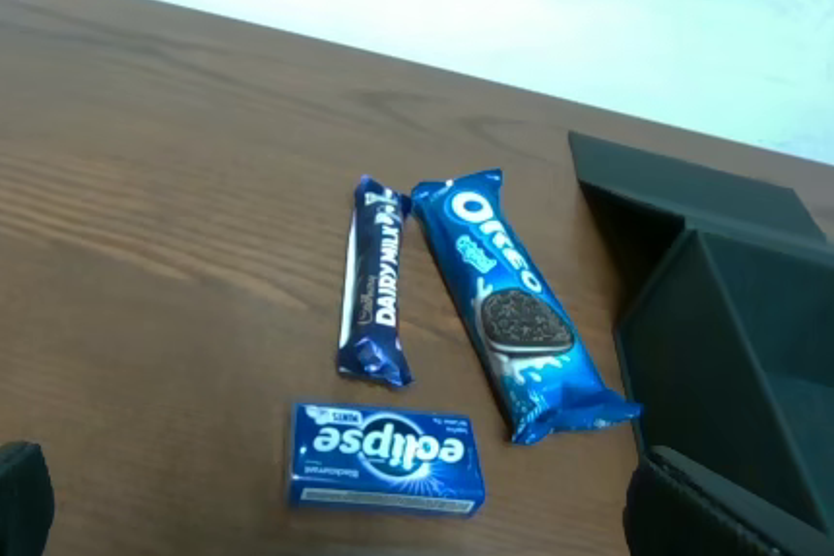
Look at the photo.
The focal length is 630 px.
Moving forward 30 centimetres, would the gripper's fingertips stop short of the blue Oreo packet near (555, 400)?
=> Nope.
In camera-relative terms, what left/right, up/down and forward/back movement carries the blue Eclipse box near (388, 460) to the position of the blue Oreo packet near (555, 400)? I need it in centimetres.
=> Right by 7.4 centimetres; up by 1.8 centimetres; forward by 2.4 centimetres.
